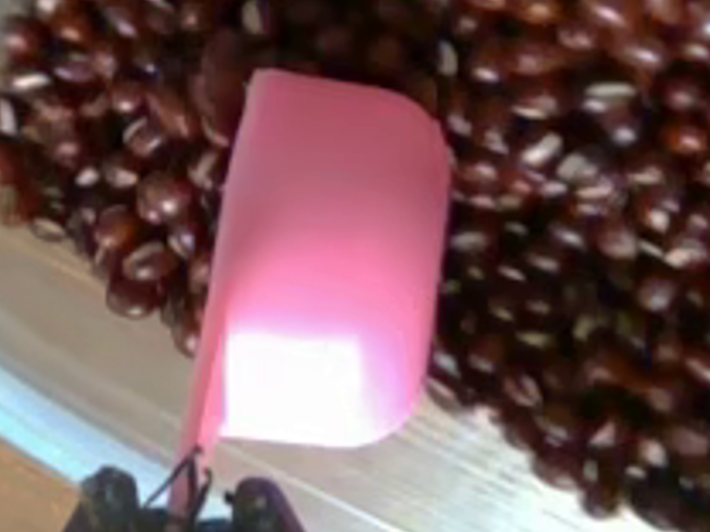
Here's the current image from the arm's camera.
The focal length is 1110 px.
### Please verify whether the lens is less than 10 in from the spot at x=114, y=114.
Yep

### Please verify whether the lens is less than 5.1 in from the spot at x=42, y=312.
Nope

### Please verify whether the lens is less than 20 in from the spot at x=336, y=468.
Yep

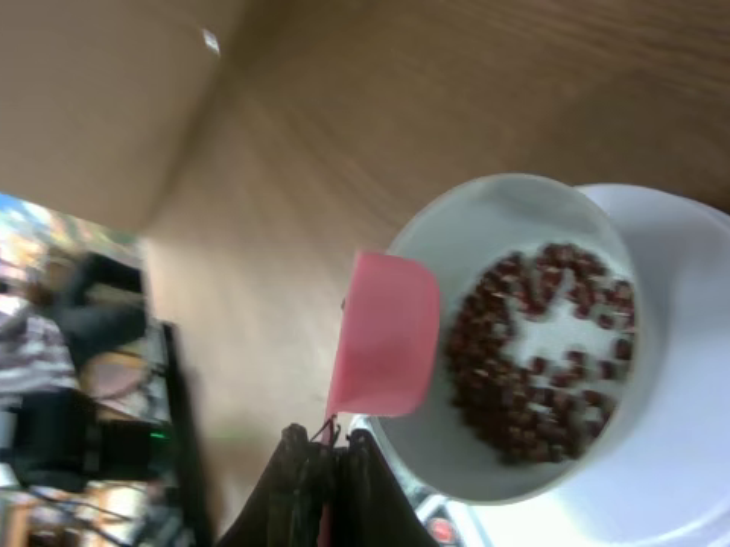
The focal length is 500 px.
### Please verify whether the lens is less than 28 in from the spot at x=324, y=376.
Yep

### Please verify whether the lens is less than 5.4 in from the spot at x=452, y=201.
Nope

### Please verify whether the lens is less than 10 in from the spot at x=642, y=480.
Yep

